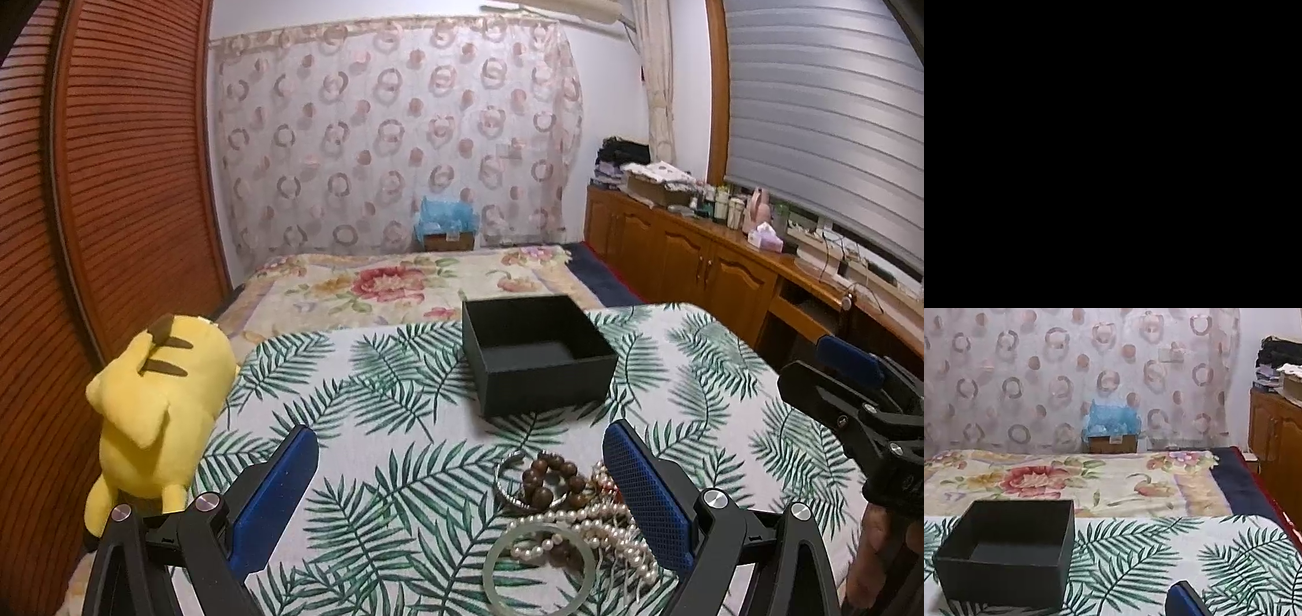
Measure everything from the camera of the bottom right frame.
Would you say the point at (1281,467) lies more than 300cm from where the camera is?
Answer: no
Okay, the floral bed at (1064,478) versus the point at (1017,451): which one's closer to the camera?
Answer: the floral bed at (1064,478)
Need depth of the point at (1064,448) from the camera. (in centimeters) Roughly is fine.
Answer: ~229cm
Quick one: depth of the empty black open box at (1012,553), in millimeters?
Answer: ~383mm
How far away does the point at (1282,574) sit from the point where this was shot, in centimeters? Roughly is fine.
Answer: ~34cm
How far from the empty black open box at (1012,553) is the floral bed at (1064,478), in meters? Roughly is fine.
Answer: ~0.94m
